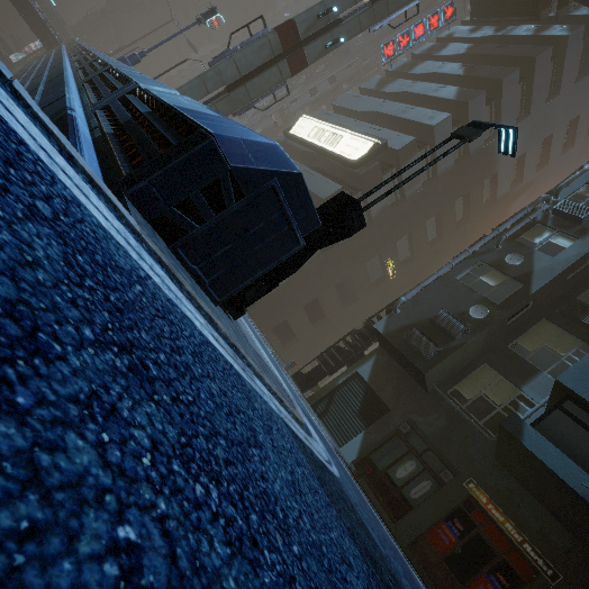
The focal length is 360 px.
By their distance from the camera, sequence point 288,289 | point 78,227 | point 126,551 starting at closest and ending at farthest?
1. point 126,551
2. point 78,227
3. point 288,289

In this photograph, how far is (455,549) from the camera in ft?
34.2

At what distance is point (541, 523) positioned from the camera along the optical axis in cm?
1006

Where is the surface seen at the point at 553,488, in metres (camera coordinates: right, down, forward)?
(6.55, 4.92, 8.92)

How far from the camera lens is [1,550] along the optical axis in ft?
1.50

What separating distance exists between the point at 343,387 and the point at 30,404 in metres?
15.3

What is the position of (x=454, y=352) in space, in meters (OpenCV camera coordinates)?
(5.74, 2.09, 12.83)

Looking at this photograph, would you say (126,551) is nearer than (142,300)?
Yes

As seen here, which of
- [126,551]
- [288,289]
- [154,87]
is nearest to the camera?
[126,551]

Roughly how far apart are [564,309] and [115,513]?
1686 cm

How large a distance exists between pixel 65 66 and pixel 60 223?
17997mm

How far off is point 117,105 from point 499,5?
33059 millimetres

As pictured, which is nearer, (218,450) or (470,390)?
(218,450)

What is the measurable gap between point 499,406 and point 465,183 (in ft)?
70.2

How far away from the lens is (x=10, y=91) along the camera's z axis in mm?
2289

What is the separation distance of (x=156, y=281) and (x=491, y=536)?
1267 cm

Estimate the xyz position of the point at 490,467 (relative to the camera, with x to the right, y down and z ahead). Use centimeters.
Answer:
(632, 558, 1139)

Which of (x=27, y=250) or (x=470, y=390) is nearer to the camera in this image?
(x=27, y=250)

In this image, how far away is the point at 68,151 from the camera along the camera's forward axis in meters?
2.59

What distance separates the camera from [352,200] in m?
6.46

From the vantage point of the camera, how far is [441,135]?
2501cm

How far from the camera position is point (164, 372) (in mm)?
1465

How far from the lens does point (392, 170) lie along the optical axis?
25.3 metres
